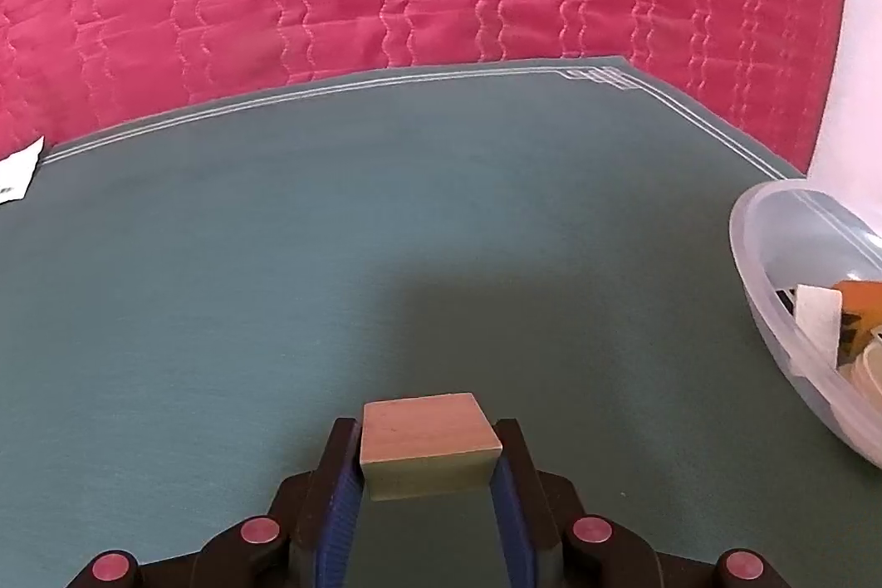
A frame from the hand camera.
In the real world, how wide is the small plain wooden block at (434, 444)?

31 mm

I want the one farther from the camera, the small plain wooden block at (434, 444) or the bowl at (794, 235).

the bowl

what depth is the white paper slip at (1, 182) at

331 mm

